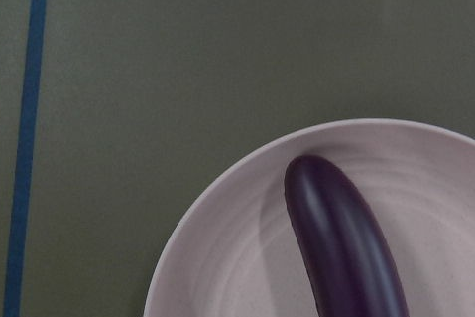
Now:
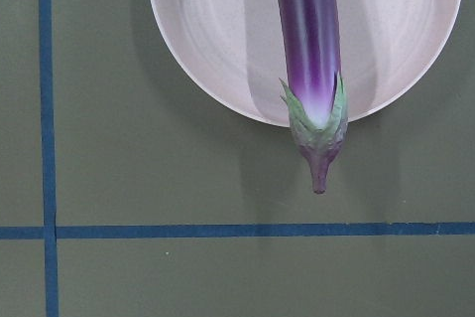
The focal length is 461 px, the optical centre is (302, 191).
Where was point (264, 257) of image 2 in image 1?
out of view
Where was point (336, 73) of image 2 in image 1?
out of view
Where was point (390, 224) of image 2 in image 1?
out of view
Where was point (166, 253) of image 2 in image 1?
out of view
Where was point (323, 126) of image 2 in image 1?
out of view
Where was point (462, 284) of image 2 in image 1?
out of view
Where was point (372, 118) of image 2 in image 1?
out of view
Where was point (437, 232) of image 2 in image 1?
out of view
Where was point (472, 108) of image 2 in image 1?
out of view
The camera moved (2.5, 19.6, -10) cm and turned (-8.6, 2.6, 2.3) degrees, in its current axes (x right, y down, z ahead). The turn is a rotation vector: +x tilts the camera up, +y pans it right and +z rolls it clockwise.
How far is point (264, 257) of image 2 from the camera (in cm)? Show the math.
Same point in image 1: out of view, so can't triangulate
Depth by eye ≈ 36.8 cm
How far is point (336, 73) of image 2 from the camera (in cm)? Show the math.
Same point in image 1: out of view, so can't triangulate
Depth by eye ≈ 30.7 cm
